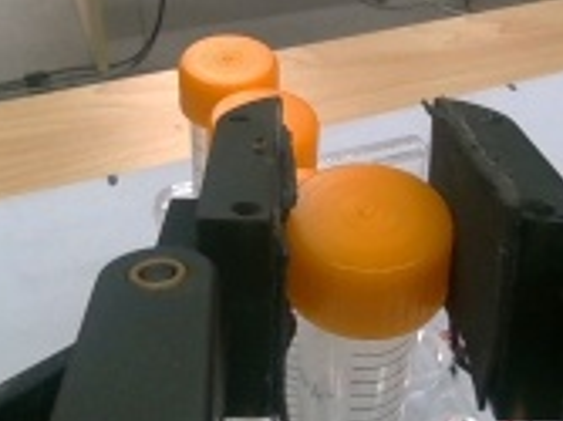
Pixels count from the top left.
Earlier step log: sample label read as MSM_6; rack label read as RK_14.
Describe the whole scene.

Black gripper jaws are positioned on either side of a clear tube with an orange screw cap. Two more orange caps are visible behind the left jaw. The background shows a pale work surface with a light wooden edge and a dark cable beyond it.

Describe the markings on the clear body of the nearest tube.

It has a series of short, dark horizontal graduation lines printed on it.

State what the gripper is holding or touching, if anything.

The orange cap of a clear tube

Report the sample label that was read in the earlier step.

MSM_6

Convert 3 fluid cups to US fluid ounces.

24 US fluid ounces

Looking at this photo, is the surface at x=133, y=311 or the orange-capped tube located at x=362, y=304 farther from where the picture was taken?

the orange-capped tube located at x=362, y=304

